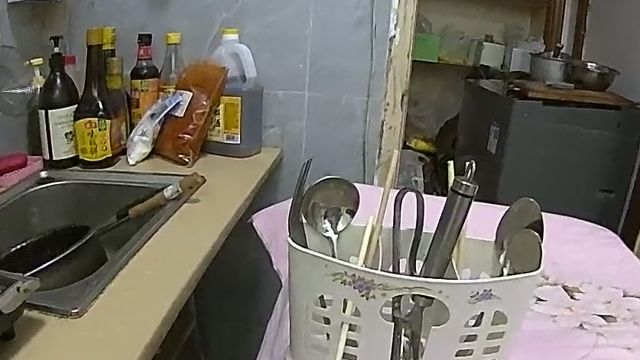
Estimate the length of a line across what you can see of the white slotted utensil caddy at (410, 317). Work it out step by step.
Physical size ≈ 17.5 cm
Opposite edges: (290, 307), (519, 327)
Size in the image = sqrt((519 - 290)^2 + (327 - 307)^2) = 230 px
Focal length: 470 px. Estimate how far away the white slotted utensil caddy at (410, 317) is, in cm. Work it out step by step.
Depth = focal length * physical size / size in the image = 470 * 17.5 / 230 = 35.8 cm
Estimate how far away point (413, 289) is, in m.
0.311
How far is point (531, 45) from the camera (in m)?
1.945
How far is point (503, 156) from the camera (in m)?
1.349
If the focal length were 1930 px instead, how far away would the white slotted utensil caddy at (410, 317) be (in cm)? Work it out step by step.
Depth = focal length * physical size / size in the image = 1930 * 17.5 / 230 = 146.8 cm
